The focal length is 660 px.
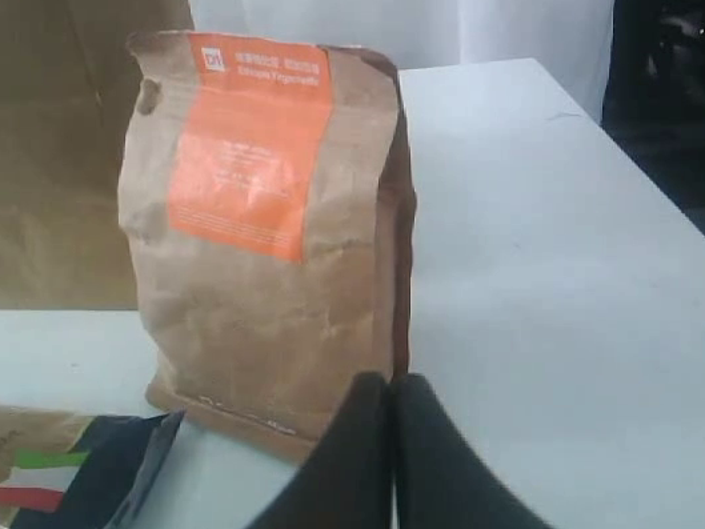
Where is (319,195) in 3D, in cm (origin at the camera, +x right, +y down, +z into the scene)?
(-1.3, -2.7, 25.3)

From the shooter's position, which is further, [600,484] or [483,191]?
[483,191]

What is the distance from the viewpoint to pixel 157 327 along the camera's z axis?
0.338 meters

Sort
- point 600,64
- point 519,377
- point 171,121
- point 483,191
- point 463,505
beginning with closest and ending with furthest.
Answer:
point 463,505 < point 171,121 < point 519,377 < point 483,191 < point 600,64

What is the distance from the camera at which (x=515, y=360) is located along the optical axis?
35.8 centimetres

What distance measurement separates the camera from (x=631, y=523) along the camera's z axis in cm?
27.9

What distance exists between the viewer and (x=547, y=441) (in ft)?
1.033

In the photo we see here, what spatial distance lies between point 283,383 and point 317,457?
222mm

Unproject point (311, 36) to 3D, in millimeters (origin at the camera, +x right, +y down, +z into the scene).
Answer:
(-49, -270, 777)

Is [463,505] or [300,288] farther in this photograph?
[300,288]

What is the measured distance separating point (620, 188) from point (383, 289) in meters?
0.297

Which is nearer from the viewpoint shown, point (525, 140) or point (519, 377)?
point (519, 377)

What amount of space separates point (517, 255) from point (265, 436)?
206 mm

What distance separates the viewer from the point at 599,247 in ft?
1.420

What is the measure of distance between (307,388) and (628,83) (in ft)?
6.893

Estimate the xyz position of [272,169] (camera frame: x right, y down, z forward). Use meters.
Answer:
(-0.032, -0.038, 0.264)

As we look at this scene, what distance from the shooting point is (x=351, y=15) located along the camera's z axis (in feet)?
2.511

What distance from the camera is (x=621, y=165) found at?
515mm

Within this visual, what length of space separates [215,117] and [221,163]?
20 millimetres

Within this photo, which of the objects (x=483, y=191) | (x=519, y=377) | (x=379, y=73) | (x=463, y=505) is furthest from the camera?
(x=483, y=191)

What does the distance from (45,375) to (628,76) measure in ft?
7.047

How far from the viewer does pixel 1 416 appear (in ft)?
1.177

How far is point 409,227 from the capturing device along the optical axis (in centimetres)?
28.0
